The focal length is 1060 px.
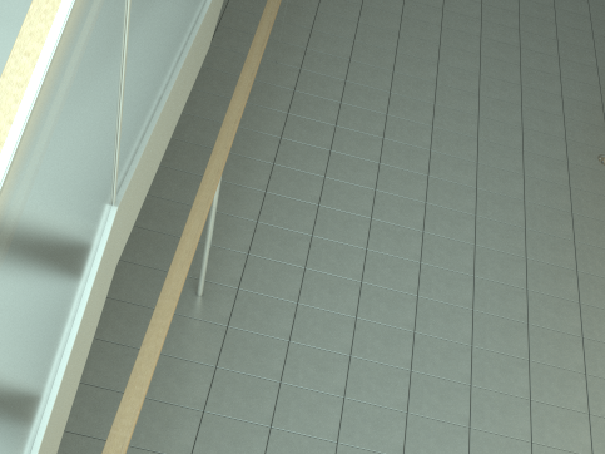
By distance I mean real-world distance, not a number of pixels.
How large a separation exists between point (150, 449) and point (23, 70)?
250 cm

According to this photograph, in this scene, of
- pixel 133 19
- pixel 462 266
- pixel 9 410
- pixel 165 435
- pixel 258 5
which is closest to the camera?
pixel 9 410

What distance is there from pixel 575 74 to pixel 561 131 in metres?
0.99

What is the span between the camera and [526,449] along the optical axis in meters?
5.16

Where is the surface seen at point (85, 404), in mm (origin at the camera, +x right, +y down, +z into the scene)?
(-990, 796, 4832)

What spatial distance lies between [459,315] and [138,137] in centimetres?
292

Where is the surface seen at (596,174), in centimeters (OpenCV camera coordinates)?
(202, -34, 758)

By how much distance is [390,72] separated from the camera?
26.8 feet

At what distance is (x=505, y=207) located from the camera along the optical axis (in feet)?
22.9

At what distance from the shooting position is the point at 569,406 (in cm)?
550

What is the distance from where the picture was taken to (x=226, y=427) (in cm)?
489

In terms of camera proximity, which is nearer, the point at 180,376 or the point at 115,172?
the point at 115,172

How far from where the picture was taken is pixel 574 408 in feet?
18.0

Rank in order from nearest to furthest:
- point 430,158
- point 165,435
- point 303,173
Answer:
point 165,435
point 303,173
point 430,158

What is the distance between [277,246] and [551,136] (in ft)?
8.86

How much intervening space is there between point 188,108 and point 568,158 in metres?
2.63

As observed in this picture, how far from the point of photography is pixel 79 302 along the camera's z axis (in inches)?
119

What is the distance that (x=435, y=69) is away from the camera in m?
8.35

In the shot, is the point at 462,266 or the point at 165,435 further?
the point at 462,266

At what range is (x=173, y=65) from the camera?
12.9ft

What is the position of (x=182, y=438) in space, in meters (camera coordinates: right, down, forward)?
(-0.55, 0.94, 4.77)

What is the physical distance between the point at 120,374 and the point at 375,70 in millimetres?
3812

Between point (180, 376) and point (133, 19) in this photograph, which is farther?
point (180, 376)
